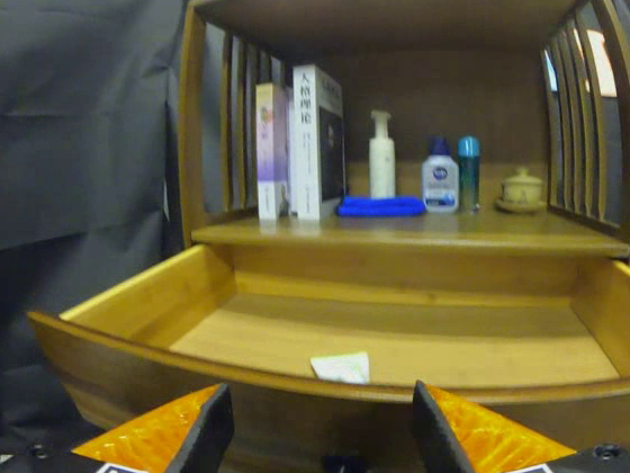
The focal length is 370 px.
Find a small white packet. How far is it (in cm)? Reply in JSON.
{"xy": [341, 367], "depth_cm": 32.0}
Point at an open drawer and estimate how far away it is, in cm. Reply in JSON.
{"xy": [390, 338], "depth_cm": 38.2}
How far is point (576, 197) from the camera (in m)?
0.48
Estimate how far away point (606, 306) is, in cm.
31.1
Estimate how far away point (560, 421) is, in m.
0.12
